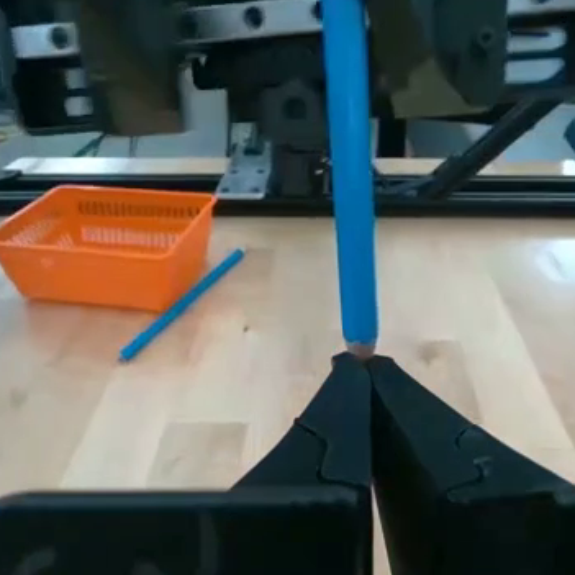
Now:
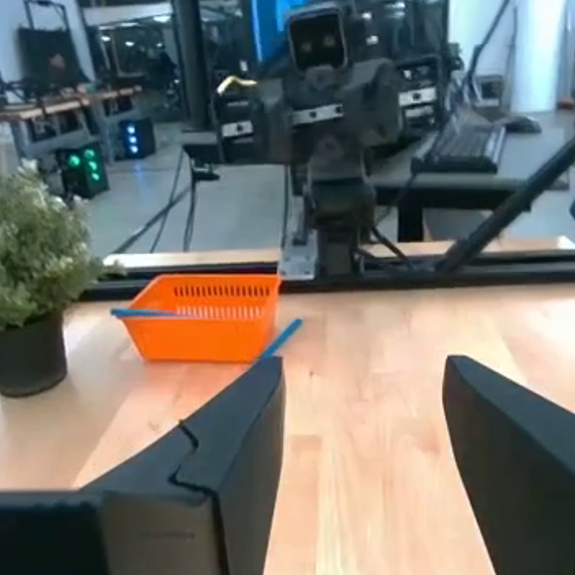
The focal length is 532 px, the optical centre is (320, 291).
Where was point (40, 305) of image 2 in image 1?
out of view
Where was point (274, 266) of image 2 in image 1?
[216, 180]
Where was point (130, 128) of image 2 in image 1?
hidden
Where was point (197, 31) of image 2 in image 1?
out of view
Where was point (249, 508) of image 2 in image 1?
on the gripper
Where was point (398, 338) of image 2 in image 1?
hidden
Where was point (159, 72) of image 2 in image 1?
out of view
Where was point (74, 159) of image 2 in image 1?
hidden
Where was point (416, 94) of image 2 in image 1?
out of view
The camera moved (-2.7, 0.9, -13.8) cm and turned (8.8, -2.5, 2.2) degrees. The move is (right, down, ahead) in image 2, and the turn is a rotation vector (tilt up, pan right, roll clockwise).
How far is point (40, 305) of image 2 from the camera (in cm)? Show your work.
Match in image 1: out of view, so can't triangulate
Depth by eye ≈ 46.8 cm
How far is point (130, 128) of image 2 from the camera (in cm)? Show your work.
Match in image 1: hidden, so can't triangulate
Depth by eye ≈ 501.1 cm
